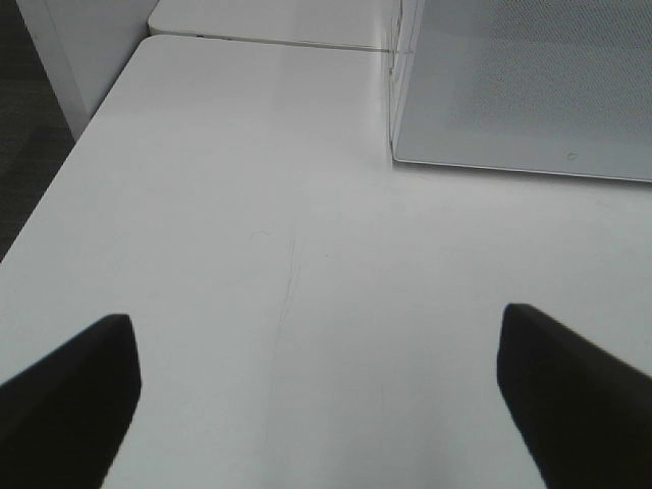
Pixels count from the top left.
Compare the depth of pixel <237, 139> and pixel <61, 299>. Which is farther? Answer: Pixel <237, 139>
Is the distance from the camera to pixel <38, 177> smaller than the distance from the camera to pixel <519, 181>? Answer: No
How far from the camera would you say pixel <149, 412> is? Answer: 359 millimeters
How far away does pixel <493, 400> sit from the point where this was shot? Answer: 376 millimeters
Distance between pixel <237, 139> and pixel <61, 299> please Answer: 247 millimeters
Estimate depth: pixel <373, 340>. Answer: 404 millimeters
